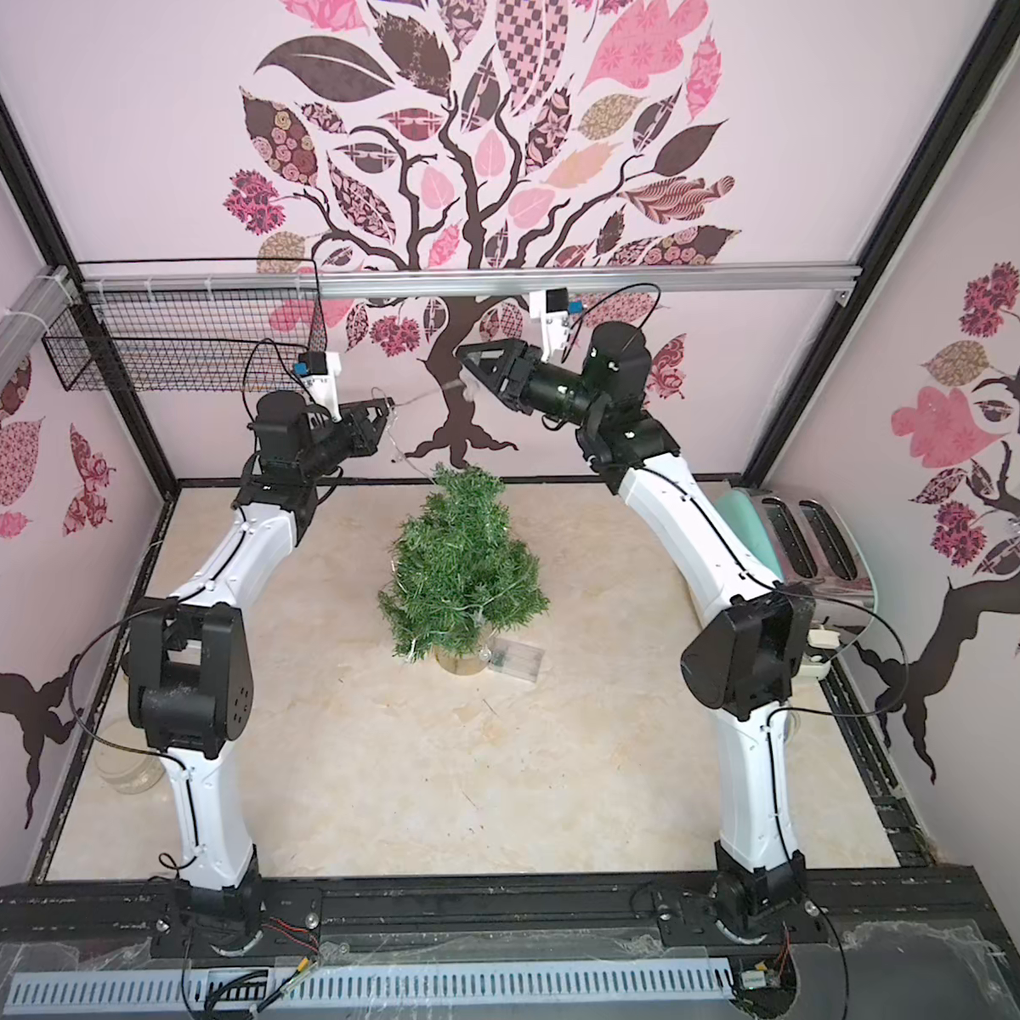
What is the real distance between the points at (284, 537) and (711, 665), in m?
0.456
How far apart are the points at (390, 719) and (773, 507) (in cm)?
67.6
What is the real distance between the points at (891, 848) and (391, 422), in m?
0.869
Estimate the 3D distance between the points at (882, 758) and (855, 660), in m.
0.150
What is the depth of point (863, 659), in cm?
98.7
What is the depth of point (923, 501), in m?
0.857
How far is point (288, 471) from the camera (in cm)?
72.8
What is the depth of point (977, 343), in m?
0.772
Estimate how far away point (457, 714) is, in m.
0.928
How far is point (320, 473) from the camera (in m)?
0.784
